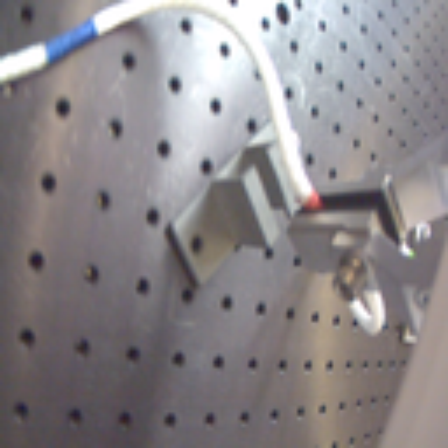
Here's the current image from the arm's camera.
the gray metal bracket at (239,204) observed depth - 172 millimetres.
